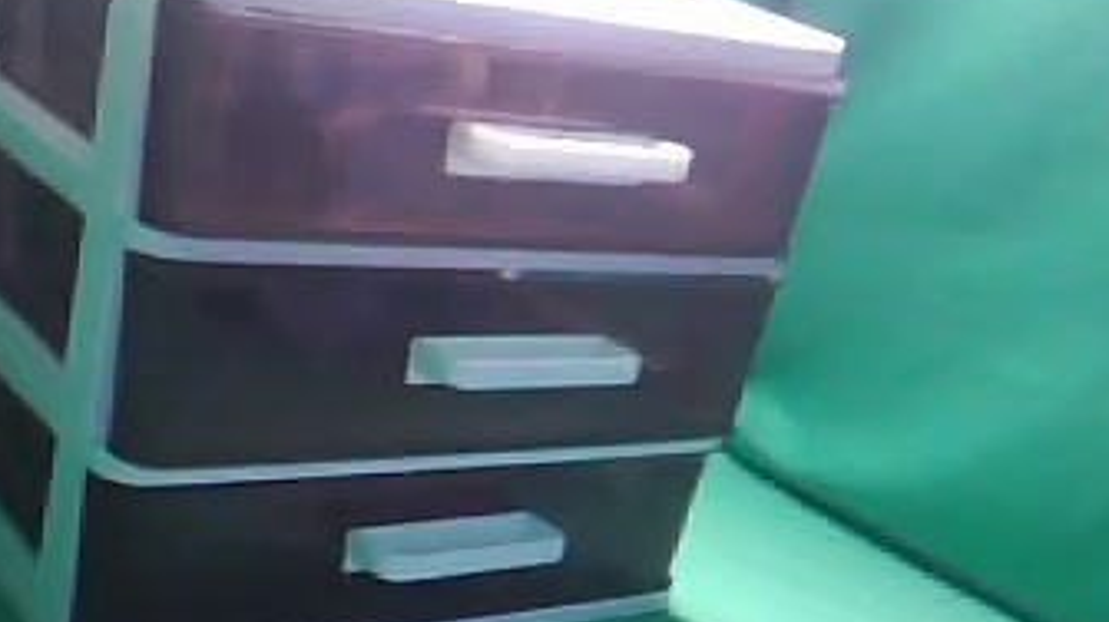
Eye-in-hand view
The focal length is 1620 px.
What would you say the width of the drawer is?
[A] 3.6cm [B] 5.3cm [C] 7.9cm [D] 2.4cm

[C] 7.9cm

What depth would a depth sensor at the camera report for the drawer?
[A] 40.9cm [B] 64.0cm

[B] 64.0cm

